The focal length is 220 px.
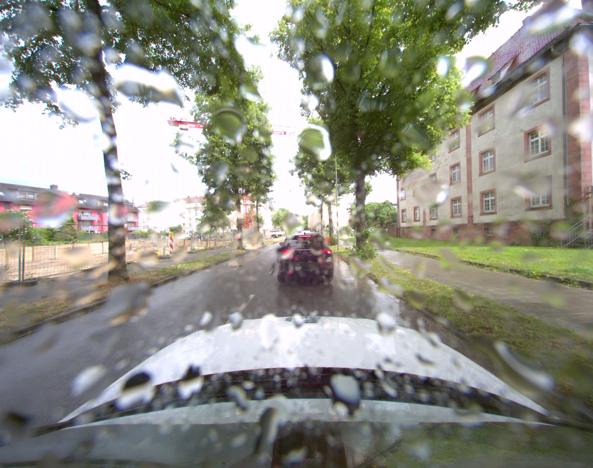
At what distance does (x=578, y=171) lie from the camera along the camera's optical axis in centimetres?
1220

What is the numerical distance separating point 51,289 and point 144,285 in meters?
2.45

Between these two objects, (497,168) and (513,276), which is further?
(497,168)

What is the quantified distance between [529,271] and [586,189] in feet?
37.6

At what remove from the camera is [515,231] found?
15.9m

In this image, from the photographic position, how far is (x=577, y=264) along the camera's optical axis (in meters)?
6.42

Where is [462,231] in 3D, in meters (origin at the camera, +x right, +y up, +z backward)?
(15.42, 0.15, -21.12)

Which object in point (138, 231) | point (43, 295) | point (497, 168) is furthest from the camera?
point (138, 231)

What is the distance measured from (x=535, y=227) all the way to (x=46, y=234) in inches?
2731

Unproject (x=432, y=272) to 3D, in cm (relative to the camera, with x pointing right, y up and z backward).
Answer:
(434, -131, -732)

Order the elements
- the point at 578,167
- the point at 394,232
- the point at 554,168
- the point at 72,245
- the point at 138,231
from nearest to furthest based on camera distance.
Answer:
the point at 578,167 < the point at 554,168 < the point at 394,232 < the point at 72,245 < the point at 138,231

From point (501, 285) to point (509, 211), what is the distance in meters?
15.5

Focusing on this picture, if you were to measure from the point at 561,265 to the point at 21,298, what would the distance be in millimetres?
14708

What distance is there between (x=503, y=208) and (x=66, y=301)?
24069mm

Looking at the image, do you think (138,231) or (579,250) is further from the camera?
(138,231)

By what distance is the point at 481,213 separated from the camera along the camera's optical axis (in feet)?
62.2

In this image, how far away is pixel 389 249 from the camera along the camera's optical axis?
16.1 m

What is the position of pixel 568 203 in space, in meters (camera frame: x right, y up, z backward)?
(15.31, 1.62, -12.66)

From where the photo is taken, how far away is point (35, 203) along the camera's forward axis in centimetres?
4869

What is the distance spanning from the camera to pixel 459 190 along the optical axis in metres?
21.5

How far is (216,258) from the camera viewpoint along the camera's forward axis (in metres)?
13.5

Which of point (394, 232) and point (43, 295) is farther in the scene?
point (394, 232)

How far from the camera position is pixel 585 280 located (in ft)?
16.6
